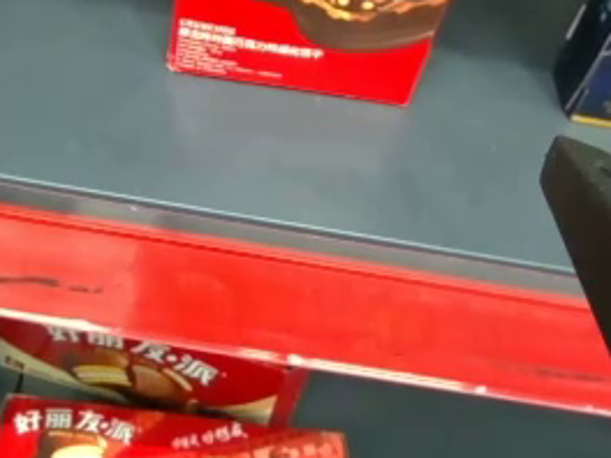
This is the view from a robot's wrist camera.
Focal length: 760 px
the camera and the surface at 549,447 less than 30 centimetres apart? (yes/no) no
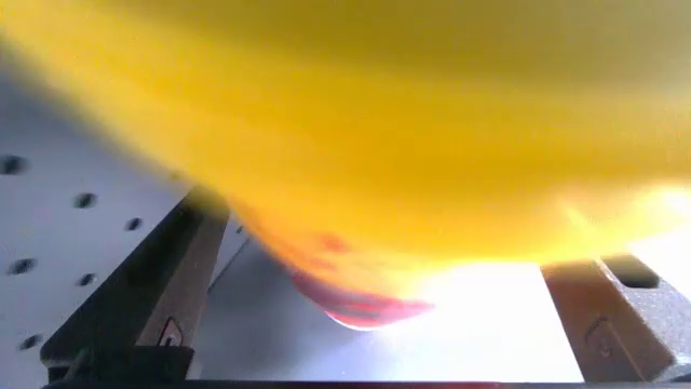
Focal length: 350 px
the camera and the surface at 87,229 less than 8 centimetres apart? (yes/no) no
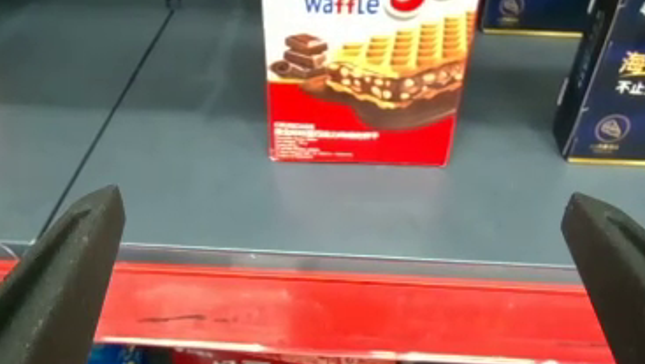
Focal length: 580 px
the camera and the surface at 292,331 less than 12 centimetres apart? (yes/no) no
